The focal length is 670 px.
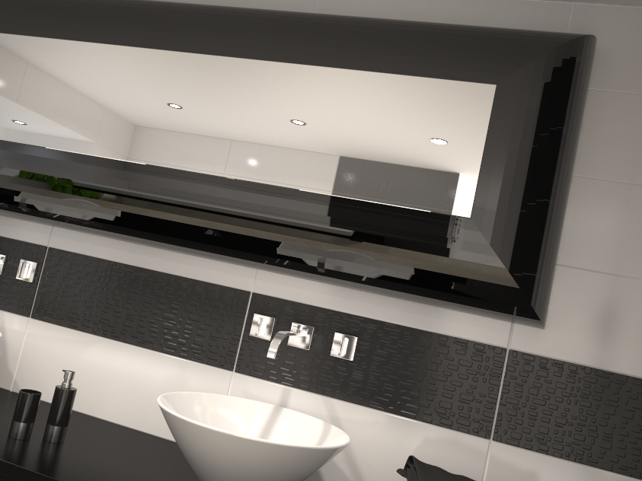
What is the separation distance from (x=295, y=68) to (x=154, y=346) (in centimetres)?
108

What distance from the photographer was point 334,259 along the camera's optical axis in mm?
2050

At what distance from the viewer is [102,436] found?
217 cm

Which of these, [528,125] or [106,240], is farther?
[106,240]

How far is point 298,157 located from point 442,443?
979mm

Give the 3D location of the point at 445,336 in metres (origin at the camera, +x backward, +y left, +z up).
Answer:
(-2.13, -0.39, -0.30)

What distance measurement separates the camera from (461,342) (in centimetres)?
211

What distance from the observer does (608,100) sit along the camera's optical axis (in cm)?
210

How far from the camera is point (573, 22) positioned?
2.17 metres

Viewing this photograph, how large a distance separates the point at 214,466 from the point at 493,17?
1641 mm

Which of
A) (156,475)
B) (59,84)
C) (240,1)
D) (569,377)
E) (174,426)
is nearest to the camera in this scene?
(174,426)

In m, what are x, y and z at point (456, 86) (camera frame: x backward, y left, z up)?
(-1.97, -0.39, 0.45)

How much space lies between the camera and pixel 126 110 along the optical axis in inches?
88.6

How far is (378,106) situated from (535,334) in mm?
833

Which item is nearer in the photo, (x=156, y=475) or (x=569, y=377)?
(x=156, y=475)

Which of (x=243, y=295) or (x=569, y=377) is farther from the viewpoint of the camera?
(x=243, y=295)

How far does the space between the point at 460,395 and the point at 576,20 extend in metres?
1.24

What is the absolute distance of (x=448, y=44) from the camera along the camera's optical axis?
2.02 metres

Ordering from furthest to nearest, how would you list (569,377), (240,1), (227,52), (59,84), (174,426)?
(240,1) > (59,84) > (227,52) > (569,377) > (174,426)

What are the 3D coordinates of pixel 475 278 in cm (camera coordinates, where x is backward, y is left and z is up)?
(-192, -44, -11)

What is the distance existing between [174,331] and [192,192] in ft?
1.75

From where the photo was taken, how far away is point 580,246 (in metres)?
2.06

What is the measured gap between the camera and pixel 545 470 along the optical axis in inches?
78.7
